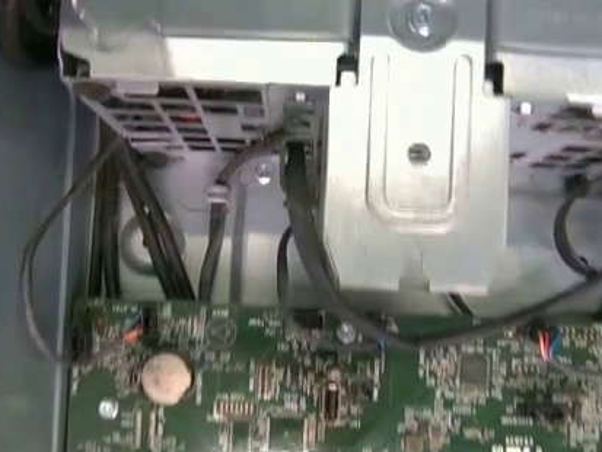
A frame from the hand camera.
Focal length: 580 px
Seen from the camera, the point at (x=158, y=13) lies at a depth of 6 inches.
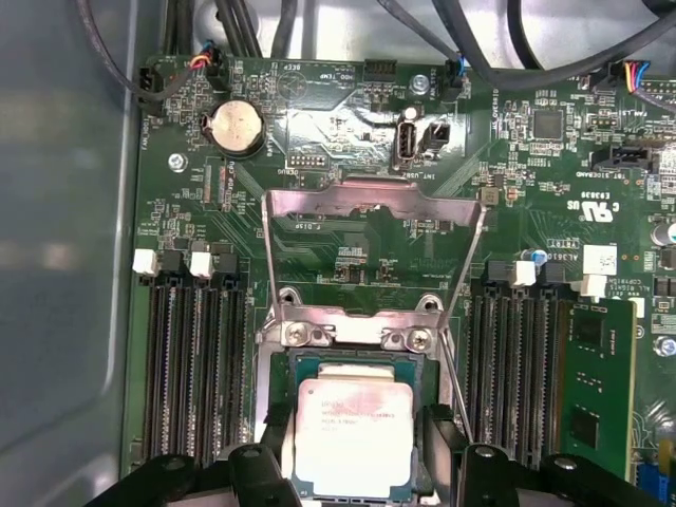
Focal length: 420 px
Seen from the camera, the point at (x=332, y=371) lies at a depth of 6 inches.
